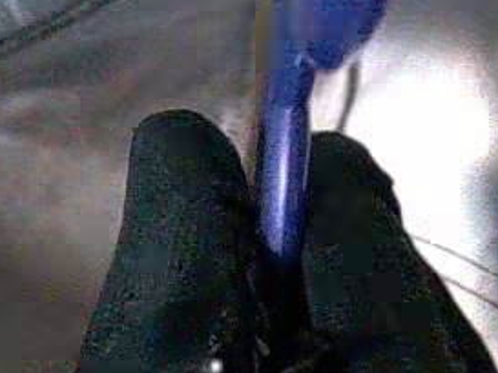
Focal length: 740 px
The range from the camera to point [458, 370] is 2.5 inches.
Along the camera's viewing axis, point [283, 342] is 2.7 inches out.
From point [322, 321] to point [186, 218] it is 0.6 inches.
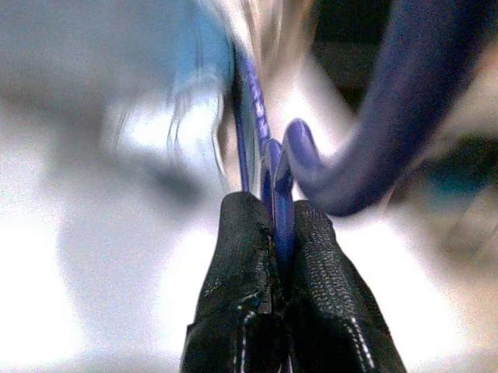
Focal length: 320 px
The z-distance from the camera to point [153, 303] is 8.4 inches.
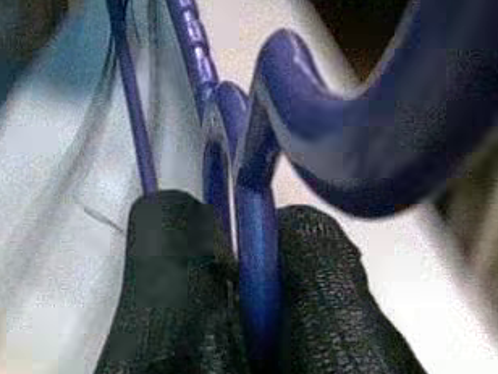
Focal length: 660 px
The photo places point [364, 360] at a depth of 2.5 inches.
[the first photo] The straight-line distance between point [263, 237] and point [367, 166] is 0.6 inches.
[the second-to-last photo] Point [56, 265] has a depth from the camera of 9.1 inches.
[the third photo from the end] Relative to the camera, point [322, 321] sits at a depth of 2.6 inches.
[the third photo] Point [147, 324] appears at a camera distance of 2.6 inches.
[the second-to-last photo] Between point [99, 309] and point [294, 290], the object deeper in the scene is point [99, 309].
